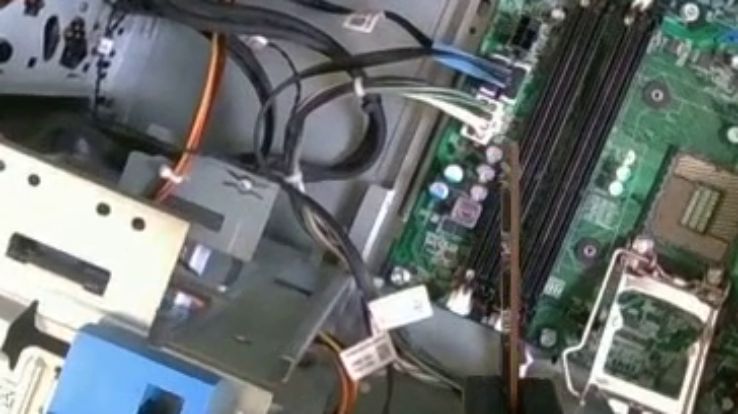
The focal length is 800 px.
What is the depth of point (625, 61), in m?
0.347
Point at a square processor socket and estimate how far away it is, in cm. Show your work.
Pixel: (706, 199)
Edges: (687, 249), (718, 166)
Span in pixels = √((718 - 687)² + (249 - 166)²) = 89 px
Physical span ≈ 4.0 cm
Distance from the camera = focal length · physical span / span in pixels = 800 · 4.0 / 89 = 36.0 cm
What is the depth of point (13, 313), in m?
0.211
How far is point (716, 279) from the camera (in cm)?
35.7
